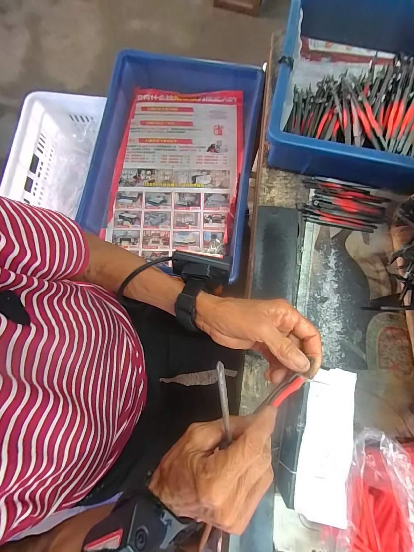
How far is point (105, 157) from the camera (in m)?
0.433
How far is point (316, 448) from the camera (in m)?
0.270
